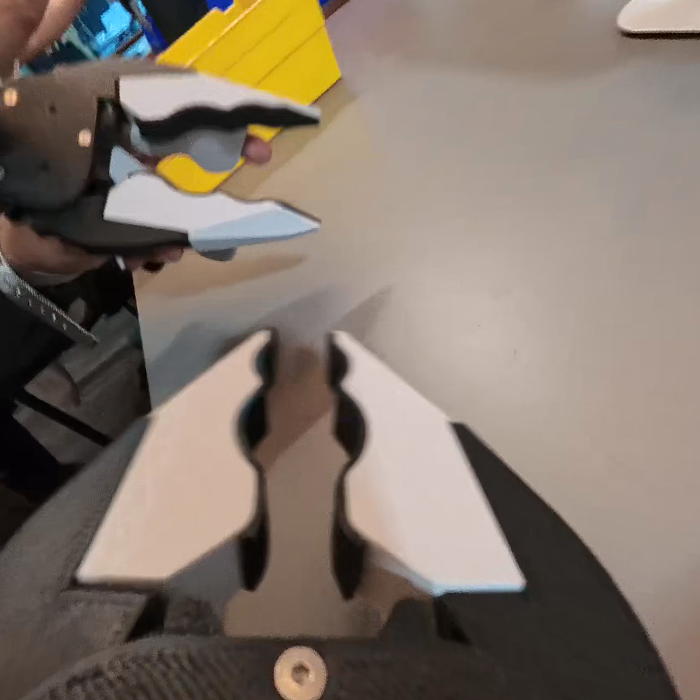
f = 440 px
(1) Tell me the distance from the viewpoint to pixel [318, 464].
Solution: 0.195 m
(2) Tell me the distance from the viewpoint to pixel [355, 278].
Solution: 0.268 m
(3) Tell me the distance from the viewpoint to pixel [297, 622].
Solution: 0.156 m
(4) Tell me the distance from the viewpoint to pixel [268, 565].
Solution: 0.174 m
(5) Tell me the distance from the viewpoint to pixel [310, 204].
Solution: 0.350 m
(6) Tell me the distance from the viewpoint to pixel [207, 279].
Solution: 0.353 m
